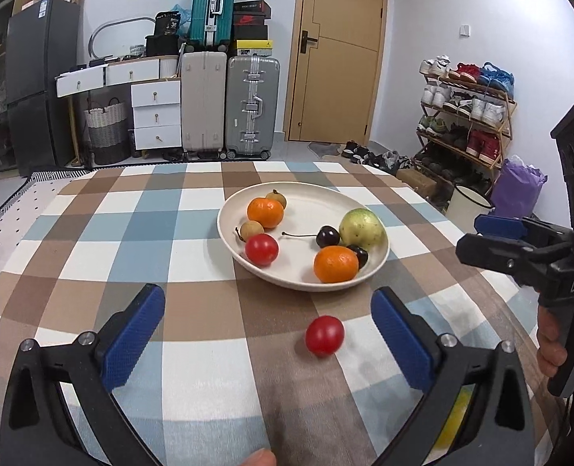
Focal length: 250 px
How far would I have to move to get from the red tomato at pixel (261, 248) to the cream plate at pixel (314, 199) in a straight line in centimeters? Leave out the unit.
14.8
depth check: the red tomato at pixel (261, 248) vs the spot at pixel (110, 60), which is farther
spot at pixel (110, 60)
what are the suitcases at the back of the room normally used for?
they're used for carrying clothes and belongings when travelling.
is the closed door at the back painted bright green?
no, it's a light wood brown
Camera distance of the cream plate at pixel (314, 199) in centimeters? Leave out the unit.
34.9
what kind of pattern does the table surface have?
it has wide stripes in brown, pale blue and off-white.
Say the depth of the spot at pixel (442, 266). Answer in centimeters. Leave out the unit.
28.0
